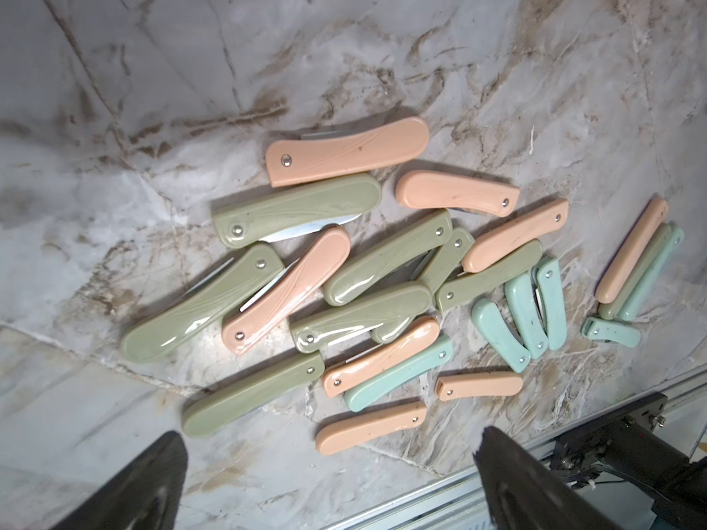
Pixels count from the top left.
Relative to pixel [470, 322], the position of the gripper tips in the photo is lower.
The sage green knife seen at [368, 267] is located 0.114 m from the end effector's fingertips.
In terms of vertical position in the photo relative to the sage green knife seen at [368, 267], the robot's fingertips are further down.
